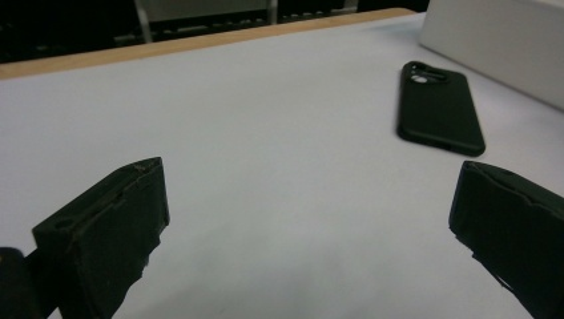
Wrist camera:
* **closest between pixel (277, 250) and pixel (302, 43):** Pixel (277, 250)
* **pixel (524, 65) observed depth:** 0.337 m
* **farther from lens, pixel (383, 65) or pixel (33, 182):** Pixel (383, 65)
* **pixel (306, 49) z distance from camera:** 0.412 m
